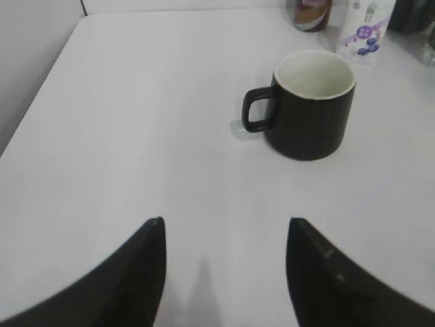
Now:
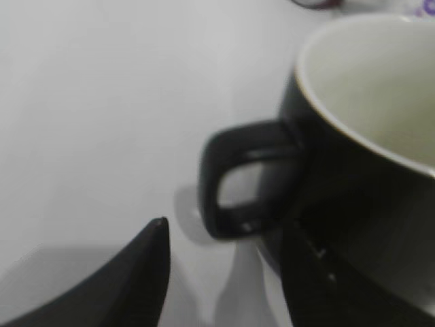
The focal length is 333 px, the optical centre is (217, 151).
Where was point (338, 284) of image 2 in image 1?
on the gripper
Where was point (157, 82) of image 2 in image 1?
[223, 77]
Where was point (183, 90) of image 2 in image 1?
[235, 81]
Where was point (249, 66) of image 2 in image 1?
[268, 69]
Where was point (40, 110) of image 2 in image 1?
[172, 90]
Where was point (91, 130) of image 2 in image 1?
[196, 98]
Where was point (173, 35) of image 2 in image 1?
[229, 53]
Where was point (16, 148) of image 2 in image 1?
[167, 105]
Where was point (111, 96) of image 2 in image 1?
[202, 84]
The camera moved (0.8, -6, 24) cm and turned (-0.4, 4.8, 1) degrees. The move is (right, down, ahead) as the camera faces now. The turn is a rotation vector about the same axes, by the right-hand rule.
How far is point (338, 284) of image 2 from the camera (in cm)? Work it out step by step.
Same point in image 1: it moves with the camera, so can't triangulate
Depth by eye ≈ 7.7 cm
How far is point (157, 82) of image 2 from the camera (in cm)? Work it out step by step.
Same point in image 1: (223, 77)
Lens distortion: small
Without the rotation = (223, 77) rotated by (0.4, -4.8, -1) degrees = (194, 75)
Parallax in x = 194 - 157 = 37 px
Pixels from centre = 194 - 217 = -23 px
Depth = (focal length * move right - pixels from centre * move ahead) / parallax = (333 * 0.8 - (-23) * 24) / 37 = (266.4 - (-552)) / 37 = 818.4 / 37 = 22.1 cm
